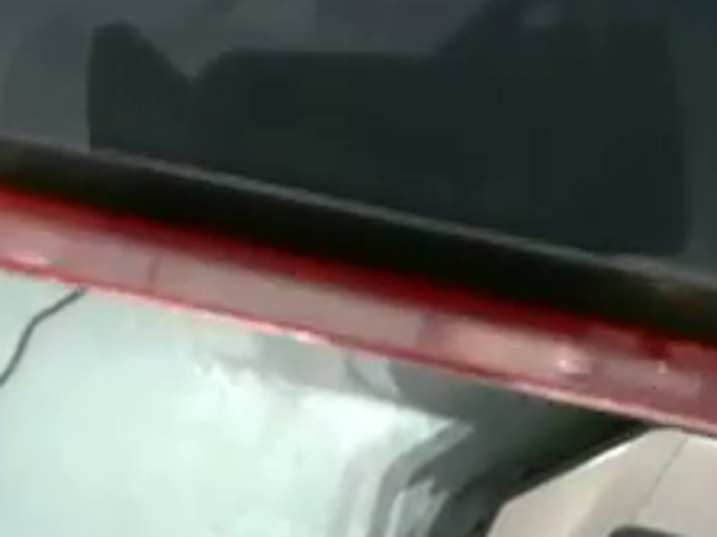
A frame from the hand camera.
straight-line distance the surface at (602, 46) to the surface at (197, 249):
2.9 in.
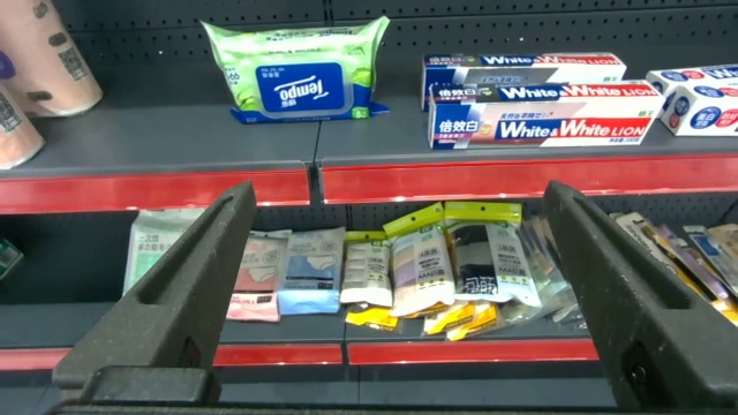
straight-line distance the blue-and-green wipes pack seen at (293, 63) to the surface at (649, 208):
33.7 in.
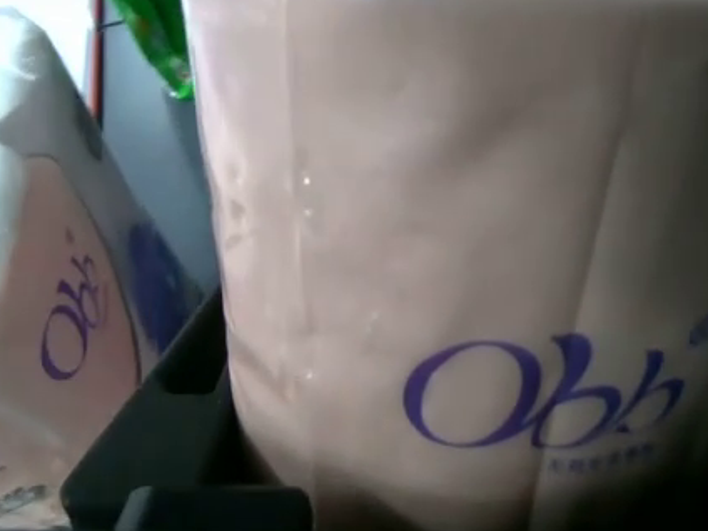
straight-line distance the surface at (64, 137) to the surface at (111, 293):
2.1 in.
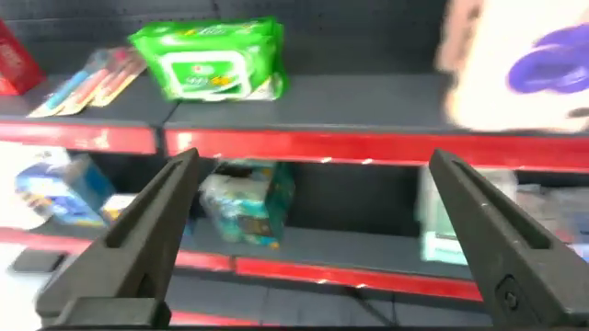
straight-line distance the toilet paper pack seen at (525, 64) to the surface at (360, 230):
19.7 in.
